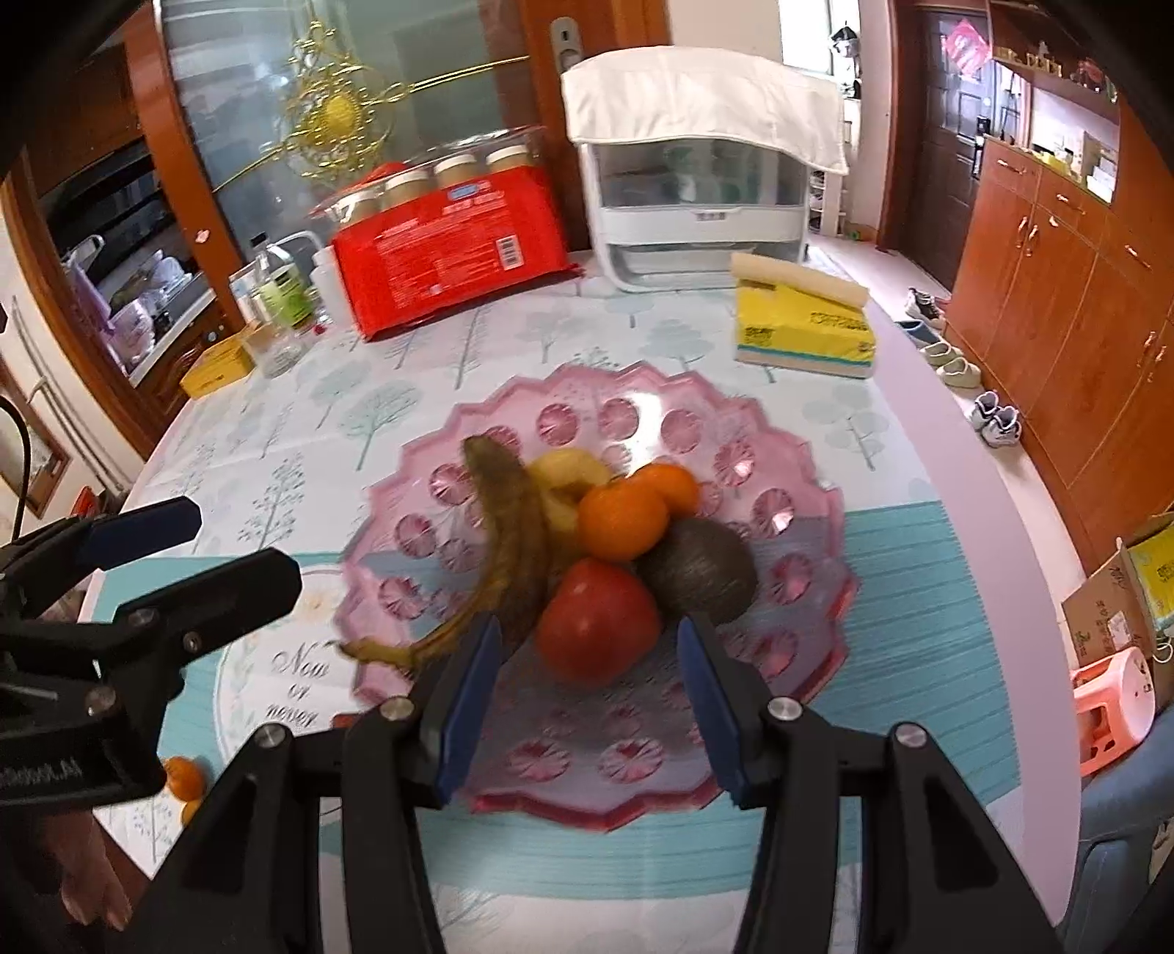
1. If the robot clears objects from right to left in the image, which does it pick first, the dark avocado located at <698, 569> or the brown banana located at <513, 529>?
the dark avocado
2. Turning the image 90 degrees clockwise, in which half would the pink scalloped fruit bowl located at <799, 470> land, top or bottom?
bottom
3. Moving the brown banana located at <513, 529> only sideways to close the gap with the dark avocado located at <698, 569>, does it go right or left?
right
